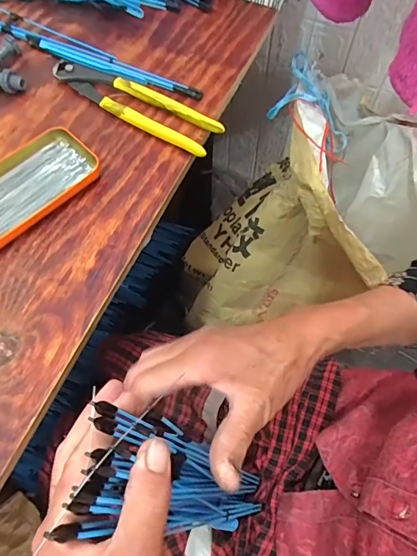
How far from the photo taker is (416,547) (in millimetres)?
236

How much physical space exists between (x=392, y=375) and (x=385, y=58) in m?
0.598

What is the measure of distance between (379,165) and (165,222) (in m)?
0.556

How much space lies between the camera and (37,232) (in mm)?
397

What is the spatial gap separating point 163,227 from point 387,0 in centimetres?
63.2

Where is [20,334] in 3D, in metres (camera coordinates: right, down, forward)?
(-0.162, 0.048, 0.354)

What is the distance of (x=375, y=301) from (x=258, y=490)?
294mm

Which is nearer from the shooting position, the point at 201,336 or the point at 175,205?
the point at 201,336

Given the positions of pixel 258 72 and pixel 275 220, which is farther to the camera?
pixel 258 72

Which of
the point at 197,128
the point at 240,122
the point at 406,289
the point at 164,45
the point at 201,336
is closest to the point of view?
the point at 201,336

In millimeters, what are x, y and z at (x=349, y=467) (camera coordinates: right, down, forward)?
(134, 180, 392)

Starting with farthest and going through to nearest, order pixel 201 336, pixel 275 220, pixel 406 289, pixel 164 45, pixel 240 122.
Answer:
pixel 240 122 → pixel 275 220 → pixel 164 45 → pixel 406 289 → pixel 201 336

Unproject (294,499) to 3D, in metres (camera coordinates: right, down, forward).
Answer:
(0.084, 0.219, 0.406)

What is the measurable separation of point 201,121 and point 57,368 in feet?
0.949

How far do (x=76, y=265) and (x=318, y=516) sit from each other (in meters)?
0.329

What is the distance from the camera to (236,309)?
2.874 feet

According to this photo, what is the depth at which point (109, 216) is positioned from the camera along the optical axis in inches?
15.98

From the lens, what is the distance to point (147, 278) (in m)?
0.978

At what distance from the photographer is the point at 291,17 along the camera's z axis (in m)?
0.788

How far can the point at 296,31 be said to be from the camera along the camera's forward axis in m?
0.803

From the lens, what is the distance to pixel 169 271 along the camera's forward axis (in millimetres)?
1032

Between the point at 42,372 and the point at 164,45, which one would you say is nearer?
the point at 42,372

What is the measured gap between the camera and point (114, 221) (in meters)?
0.403
